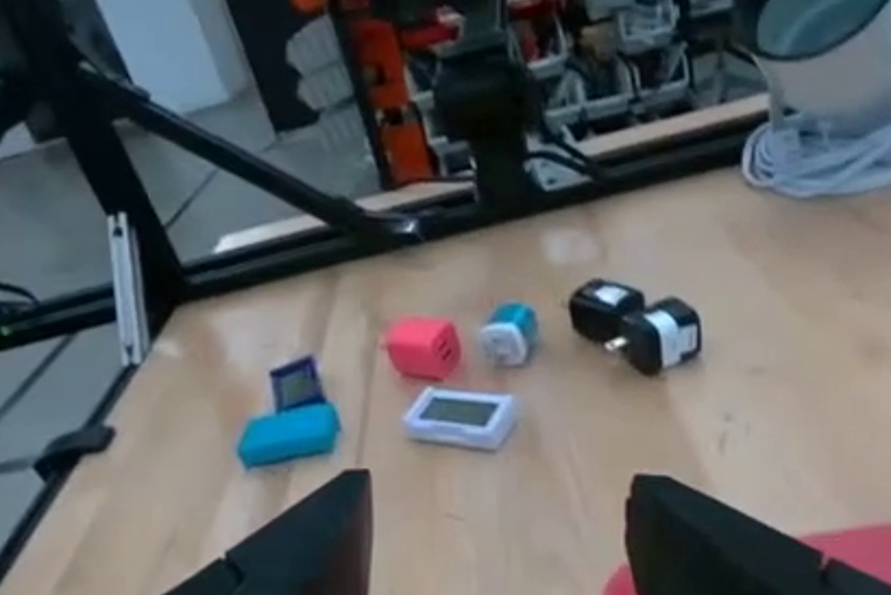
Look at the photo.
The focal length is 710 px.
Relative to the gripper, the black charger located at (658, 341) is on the right.
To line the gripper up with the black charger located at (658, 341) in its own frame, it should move 12.4 cm right and 6.9 cm down.
